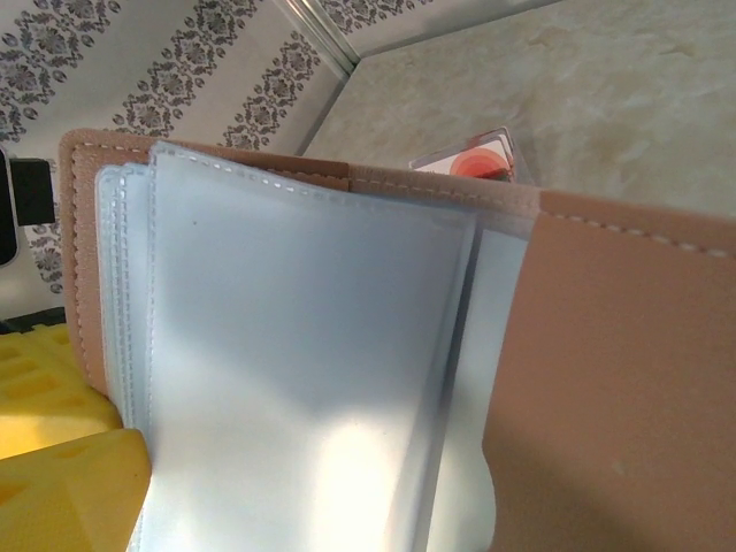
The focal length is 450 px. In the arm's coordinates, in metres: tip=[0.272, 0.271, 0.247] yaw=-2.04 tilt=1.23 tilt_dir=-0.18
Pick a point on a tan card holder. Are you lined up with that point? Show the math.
Tan card holder: at (635, 293)
Where the gripper would land if lowered vertically: (371, 451)
Gap right in the image ≈ 0.056 m
Gap up in the image ≈ 0.000 m
Image right, in the arm's axes = (cos(yaw), sin(yaw)) = (cos(-2.04), sin(-2.04)) = (-0.452, -0.892)
Image up, in the arm's axes = (-sin(yaw), cos(yaw)) = (0.892, -0.452)
Move = gap right × image right + gap up × image up = 0.056 × (-0.452, -0.892) + 0.000 × (0.892, -0.452) = (-0.025, -0.050) m
New position = tip + move = (0.272, 0.271) + (-0.025, -0.050) = (0.247, 0.221) m
Length of the move = √((-0.025)² + (-0.050)²) = 0.056 m
Lined up (within 0.02 m)? 0.056 ≥ 0.02, so no
